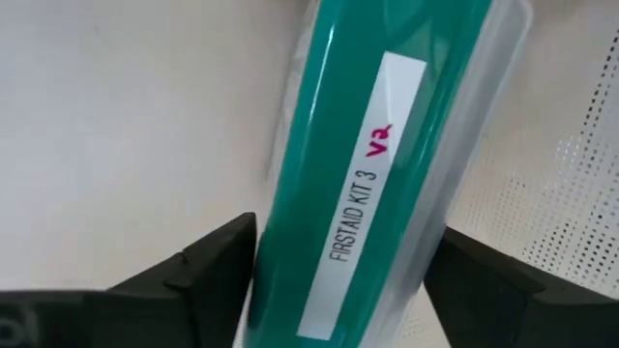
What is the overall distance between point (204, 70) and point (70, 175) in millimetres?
97

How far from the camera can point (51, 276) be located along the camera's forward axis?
192 millimetres

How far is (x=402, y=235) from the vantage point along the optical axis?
79 millimetres

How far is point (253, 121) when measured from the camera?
204mm

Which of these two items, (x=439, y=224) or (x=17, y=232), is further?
(x=17, y=232)

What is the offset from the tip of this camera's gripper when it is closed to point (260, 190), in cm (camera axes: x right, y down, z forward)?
(-4.6, -0.9, 11.3)

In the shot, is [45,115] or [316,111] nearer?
[316,111]

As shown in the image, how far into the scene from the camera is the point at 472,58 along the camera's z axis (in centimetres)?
6.8

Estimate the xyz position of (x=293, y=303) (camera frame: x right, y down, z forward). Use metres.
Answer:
(-0.005, 0.034, 0.083)

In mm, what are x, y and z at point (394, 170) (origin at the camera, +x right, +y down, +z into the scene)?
(19, -1, 74)

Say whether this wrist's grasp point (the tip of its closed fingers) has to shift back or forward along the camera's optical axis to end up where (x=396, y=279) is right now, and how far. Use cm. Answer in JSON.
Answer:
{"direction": "back", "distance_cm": 2.5}

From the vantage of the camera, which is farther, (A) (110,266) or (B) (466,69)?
(A) (110,266)

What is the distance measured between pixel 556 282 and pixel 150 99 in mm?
194

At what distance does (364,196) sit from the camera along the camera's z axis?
7.6 centimetres

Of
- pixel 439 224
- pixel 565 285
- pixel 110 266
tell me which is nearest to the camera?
pixel 565 285

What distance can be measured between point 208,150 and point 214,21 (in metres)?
0.075

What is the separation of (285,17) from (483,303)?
180 millimetres

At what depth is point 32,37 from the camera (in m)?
0.150

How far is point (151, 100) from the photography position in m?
0.178

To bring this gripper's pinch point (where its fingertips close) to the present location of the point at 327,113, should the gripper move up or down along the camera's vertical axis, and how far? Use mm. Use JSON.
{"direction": "up", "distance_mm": 33}

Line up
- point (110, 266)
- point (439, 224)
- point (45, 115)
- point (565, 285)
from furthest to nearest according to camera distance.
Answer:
point (110, 266), point (45, 115), point (439, 224), point (565, 285)

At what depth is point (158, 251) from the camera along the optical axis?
21.1cm

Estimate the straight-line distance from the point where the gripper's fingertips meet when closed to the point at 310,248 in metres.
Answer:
0.032

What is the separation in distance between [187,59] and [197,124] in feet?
0.123

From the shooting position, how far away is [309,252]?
79 mm

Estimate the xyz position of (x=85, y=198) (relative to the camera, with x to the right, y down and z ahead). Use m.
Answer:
(-0.133, 0.013, 0.183)

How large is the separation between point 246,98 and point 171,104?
0.044m
